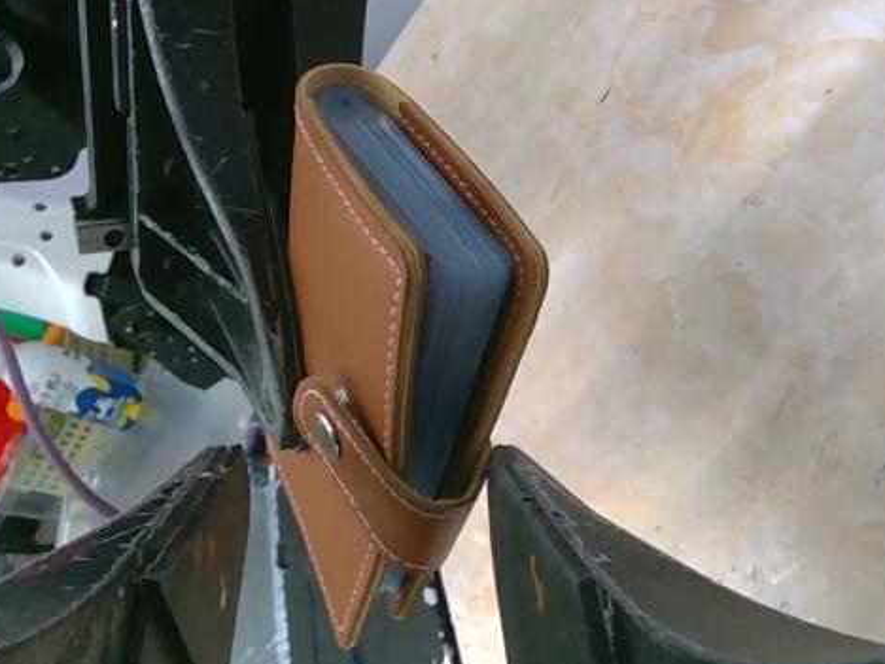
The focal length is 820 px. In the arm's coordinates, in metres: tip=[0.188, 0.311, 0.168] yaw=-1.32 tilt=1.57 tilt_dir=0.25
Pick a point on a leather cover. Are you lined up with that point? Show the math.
Leather cover: pixel (375, 524)
Where the gripper would land, going straight down: (362, 462)
Gap right in the image ≈ -0.008 m
Gap up in the image ≈ -0.006 m
Image right, in the arm's axes = (cos(yaw), sin(yaw)) = (cos(-1.32), sin(-1.32)) = (0.248, -0.969)
Image up, in the arm's axes = (-sin(yaw), cos(yaw)) = (0.969, 0.248)
Move = gap right × image right + gap up × image up = -0.008 × (0.248, -0.969) + (-0.006) × (0.969, 0.248) = (-0.008, 0.006) m
New position = tip + move = (0.188, 0.311) + (-0.008, 0.006) = (0.180, 0.317) m
Distance to move = √((-0.008)² + 0.006²) = 0.010 m
Lined up (within 0.02 m)? 0.010 < 0.02, so yes
